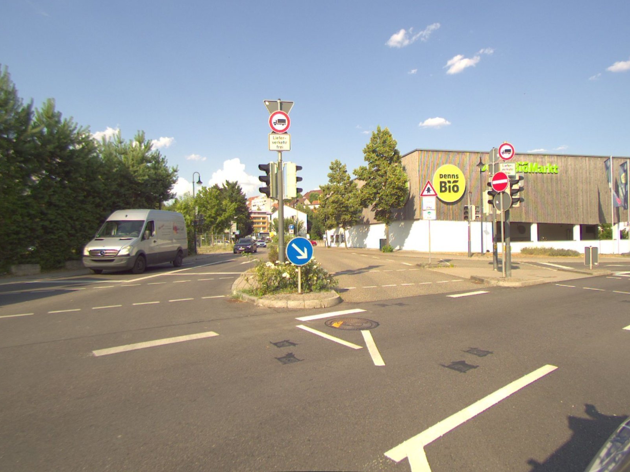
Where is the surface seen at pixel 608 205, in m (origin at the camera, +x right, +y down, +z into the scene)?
(26.67, -2.72, 35.21)

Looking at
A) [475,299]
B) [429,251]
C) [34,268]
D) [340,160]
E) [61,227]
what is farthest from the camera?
[340,160]

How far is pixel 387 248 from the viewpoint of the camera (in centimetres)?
3115

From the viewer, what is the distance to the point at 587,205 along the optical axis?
34771 mm

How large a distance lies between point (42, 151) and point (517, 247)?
3362cm

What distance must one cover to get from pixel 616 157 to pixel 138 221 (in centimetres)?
4026

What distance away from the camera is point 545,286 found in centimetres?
1111

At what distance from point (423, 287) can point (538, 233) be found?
28.5 meters

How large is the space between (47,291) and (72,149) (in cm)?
874

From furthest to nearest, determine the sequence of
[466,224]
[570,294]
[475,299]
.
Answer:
[466,224] → [570,294] → [475,299]

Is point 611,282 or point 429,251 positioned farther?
point 429,251

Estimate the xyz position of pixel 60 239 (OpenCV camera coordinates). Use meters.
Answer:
(-10.95, 0.13, 16.96)

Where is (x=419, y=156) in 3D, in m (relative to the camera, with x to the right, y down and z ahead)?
(8.47, -6.18, 31.34)

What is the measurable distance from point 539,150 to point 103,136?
3337 centimetres

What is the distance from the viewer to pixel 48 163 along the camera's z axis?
15.8 meters

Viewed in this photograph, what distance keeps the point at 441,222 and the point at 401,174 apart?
5.99m

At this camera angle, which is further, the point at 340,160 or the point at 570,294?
the point at 340,160

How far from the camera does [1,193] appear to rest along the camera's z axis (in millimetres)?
14105

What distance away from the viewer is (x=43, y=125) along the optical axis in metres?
15.1

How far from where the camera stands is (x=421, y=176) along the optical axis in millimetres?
31325

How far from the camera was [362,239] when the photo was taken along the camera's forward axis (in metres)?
45.4

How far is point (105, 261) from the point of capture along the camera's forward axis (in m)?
14.5

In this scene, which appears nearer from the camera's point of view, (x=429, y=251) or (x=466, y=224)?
(x=429, y=251)
